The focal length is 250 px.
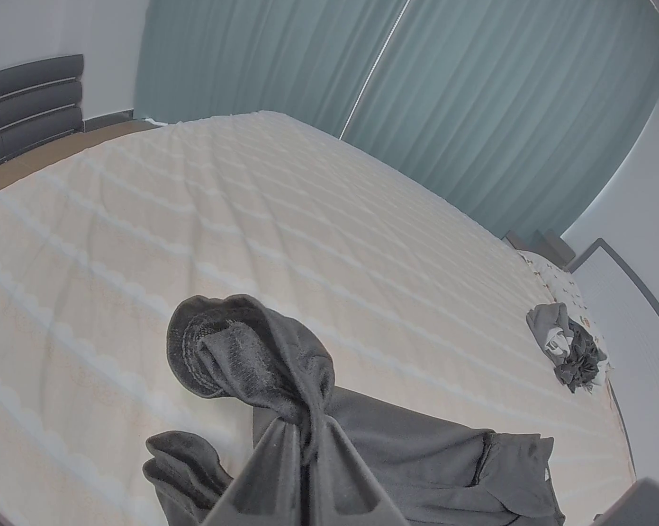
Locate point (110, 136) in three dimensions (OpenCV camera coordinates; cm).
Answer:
(-138.5, -88.1, 115.5)

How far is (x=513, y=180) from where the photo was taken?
1385 mm

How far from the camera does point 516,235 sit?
157.5 centimetres

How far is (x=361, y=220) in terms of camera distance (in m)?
0.537

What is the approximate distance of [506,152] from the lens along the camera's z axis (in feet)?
4.280

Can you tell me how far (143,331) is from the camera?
0.578 feet

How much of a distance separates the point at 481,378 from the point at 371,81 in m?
1.525

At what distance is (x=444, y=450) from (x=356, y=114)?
1.596 metres

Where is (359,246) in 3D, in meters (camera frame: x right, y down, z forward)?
(0.055, -0.031, 0.450)

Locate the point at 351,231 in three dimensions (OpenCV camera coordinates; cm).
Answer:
(4.2, -6.2, 47.8)

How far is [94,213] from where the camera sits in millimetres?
236

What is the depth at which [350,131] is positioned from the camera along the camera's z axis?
56.68 inches

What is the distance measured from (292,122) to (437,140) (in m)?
0.881

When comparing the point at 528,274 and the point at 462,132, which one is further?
the point at 462,132

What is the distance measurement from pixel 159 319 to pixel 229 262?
0.109m

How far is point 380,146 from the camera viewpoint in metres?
1.465

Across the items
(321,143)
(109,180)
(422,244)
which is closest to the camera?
(109,180)

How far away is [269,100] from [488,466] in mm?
1826

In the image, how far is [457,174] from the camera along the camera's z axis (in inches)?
57.47

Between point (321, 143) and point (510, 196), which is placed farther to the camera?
point (510, 196)

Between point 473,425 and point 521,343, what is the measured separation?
1.209 ft

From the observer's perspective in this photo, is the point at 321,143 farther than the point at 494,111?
No

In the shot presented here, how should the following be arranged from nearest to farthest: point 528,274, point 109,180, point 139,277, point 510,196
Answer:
point 139,277, point 109,180, point 528,274, point 510,196
